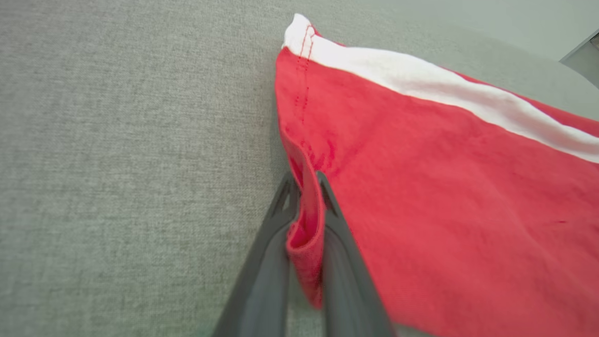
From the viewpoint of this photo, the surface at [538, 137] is 19cm away.
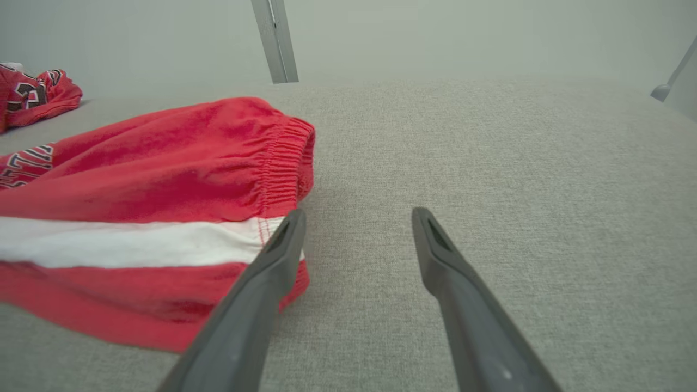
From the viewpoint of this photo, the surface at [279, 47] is 66cm away.
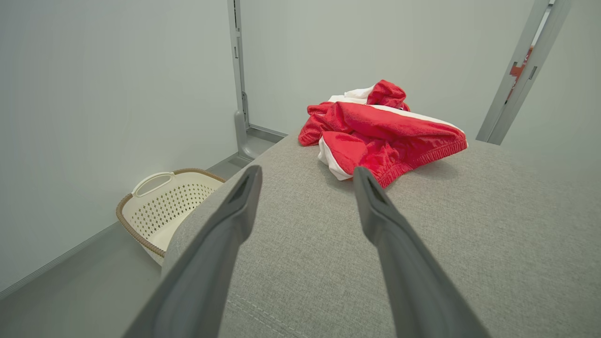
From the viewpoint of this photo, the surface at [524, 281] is 20cm away.
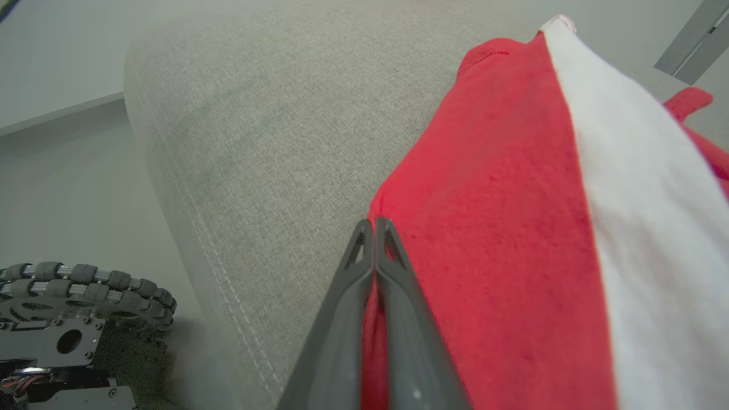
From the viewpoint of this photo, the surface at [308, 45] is 26cm away.
